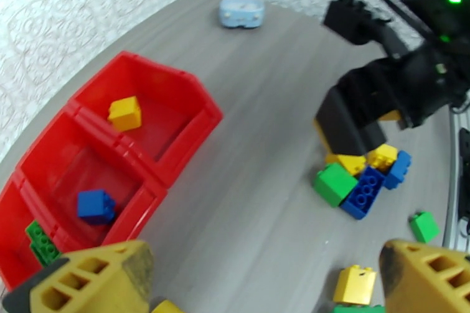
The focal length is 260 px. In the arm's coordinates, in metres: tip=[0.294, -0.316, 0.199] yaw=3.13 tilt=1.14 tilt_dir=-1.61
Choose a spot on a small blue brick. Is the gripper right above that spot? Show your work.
Small blue brick: pixel (96, 205)
Where the gripper would land: (248, 290)
Error right in the image: about -0.177 m
Error up in the image: about 0.068 m
Image right, in the arm's axes = (cos(yaw), sin(yaw)) = (cos(3.13), sin(3.13)) = (-1.000, 0.012)
Image up, in the arm's axes = (-sin(yaw), cos(yaw)) = (-0.012, -1.000)
Move = error right * image right + error up * image up = -0.177 * (-1.000, 0.012) + 0.068 * (-0.012, -1.000) = (0.176, -0.070) m
New position = tip + move = (0.294, -0.316) + (0.176, -0.070) = (0.470, -0.386) m
Length of the move = sqrt(0.176^2 + (-0.070)^2) = 0.189 m
Lined up (within 0.02 m)? 0.189 >= 0.02, so no
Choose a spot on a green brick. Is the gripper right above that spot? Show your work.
Green brick: pixel (334, 183)
Where the gripper would land: (248, 290)
Error right in the image: about 0.095 m
Error up in the image: about 0.116 m
Image right, in the arm's axes = (cos(yaw), sin(yaw)) = (cos(3.13), sin(3.13)) = (-1.000, 0.012)
Image up, in the arm's axes = (-sin(yaw), cos(yaw)) = (-0.012, -1.000)
Move = error right * image right + error up * image up = 0.095 * (-1.000, 0.012) + 0.116 * (-0.012, -1.000) = (-0.096, -0.115) m
New position = tip + move = (0.294, -0.316) + (-0.096, -0.115) = (0.198, -0.431) m
Length of the move = sqrt((-0.096)^2 + (-0.115)^2) = 0.150 m
Lined up (within 0.02 m)? 0.150 >= 0.02, so no
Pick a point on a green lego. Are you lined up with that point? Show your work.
Green lego: pixel (424, 227)
Where the gripper would land: (248, 290)
Error right in the image: about 0.225 m
Error up in the image: about 0.055 m
Image right, in the arm's axes = (cos(yaw), sin(yaw)) = (cos(3.13), sin(3.13)) = (-1.000, 0.012)
Image up, in the arm's axes = (-sin(yaw), cos(yaw)) = (-0.012, -1.000)
Move = error right * image right + error up * image up = 0.225 * (-1.000, 0.012) + 0.055 * (-0.012, -1.000) = (-0.226, -0.052) m
New position = tip + move = (0.294, -0.316) + (-0.226, -0.052) = (0.068, -0.368) m
Length of the move = sqrt((-0.226)^2 + (-0.052)^2) = 0.232 m
Lined up (within 0.02 m)? 0.232 >= 0.02, so no
